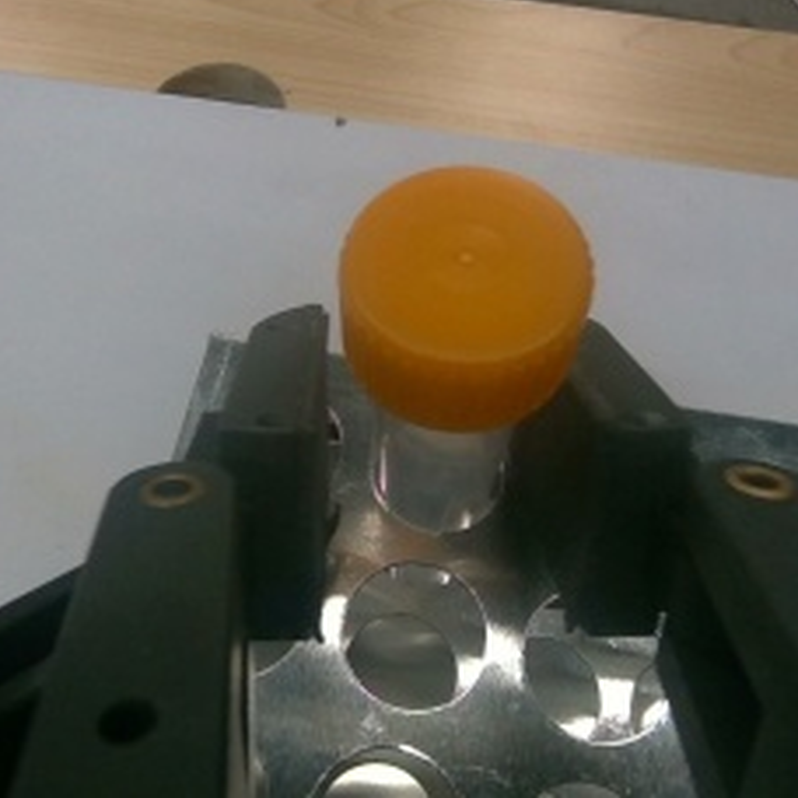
The true width of the orange cap at (467,267) is 2 centimetres.
The depth of the orange cap at (467,267) is 6 centimetres.
